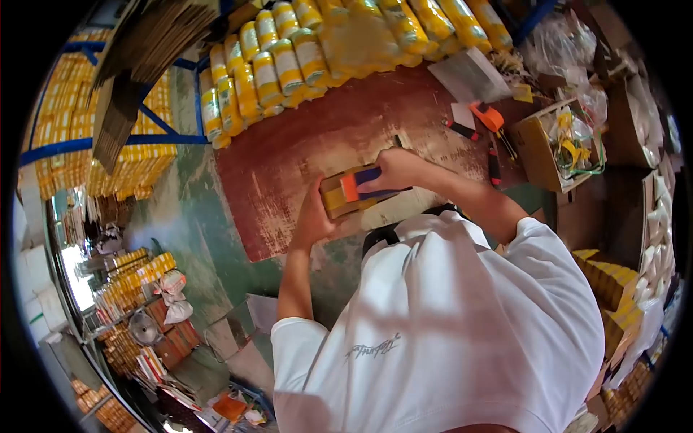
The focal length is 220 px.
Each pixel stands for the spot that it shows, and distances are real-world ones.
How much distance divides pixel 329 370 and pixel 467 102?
0.876 m

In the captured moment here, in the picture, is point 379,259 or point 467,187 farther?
point 379,259

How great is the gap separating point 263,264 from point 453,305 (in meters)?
1.843

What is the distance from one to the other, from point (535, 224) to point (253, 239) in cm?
107.1

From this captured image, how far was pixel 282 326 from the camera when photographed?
1.379ft

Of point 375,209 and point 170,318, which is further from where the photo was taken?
point 170,318

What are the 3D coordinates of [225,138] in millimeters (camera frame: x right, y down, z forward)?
(-569, -377, 826)

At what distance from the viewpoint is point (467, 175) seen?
71.1 cm

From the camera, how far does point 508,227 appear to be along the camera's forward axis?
34.5 cm

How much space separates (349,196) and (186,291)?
3370mm

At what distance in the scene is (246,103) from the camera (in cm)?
66.1

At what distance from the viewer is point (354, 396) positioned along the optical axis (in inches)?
7.46

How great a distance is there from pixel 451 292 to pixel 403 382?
0.435ft

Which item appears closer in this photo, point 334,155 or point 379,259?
point 379,259

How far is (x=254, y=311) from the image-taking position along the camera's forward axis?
1.990 meters

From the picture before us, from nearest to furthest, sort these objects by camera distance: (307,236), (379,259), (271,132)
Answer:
(379,259)
(307,236)
(271,132)

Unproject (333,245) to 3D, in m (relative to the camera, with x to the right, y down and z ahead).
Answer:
(-0.147, 0.181, 1.738)

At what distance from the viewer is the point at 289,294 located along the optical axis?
46.8cm

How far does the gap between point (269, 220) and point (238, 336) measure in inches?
55.98

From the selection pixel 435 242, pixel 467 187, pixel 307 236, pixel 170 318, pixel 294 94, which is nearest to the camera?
pixel 467 187

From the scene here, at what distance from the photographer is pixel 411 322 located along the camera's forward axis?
25.2cm

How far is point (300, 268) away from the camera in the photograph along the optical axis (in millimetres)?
487

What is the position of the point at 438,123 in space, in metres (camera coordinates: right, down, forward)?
(0.315, -0.359, 0.699)
